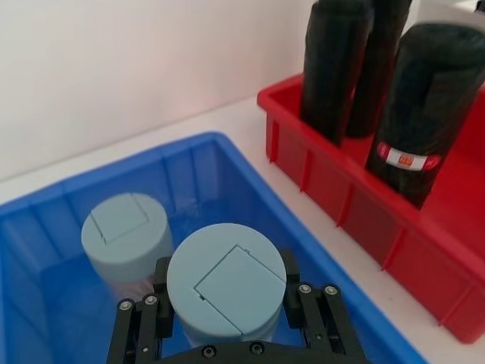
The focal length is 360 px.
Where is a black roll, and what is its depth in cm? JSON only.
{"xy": [446, 60], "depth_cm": 17.3}
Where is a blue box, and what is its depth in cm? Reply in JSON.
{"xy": [49, 304], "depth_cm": 25.0}
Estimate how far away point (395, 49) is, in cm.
31.2
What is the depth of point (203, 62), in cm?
39.0
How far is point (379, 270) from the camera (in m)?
0.263
